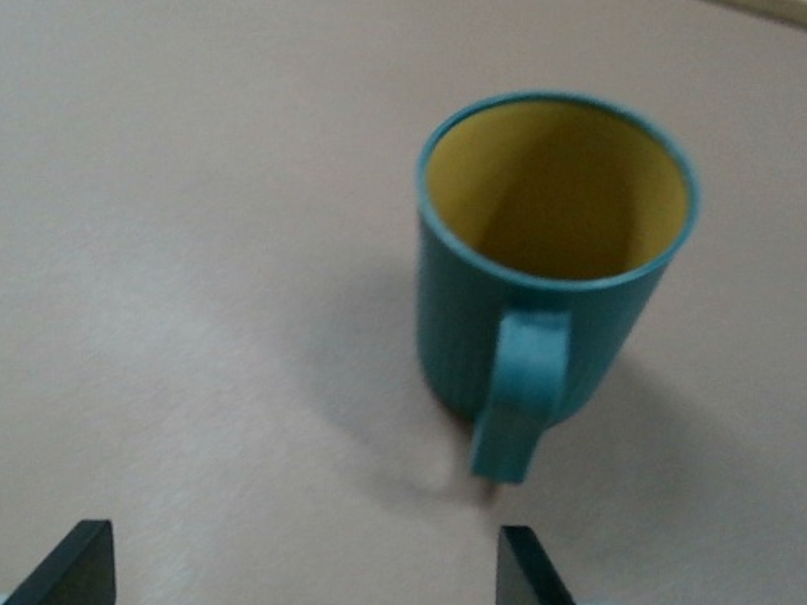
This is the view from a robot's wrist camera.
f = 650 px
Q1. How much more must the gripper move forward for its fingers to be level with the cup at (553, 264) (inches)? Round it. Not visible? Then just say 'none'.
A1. 4 in

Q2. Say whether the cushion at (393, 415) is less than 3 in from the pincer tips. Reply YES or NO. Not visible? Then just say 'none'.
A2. none

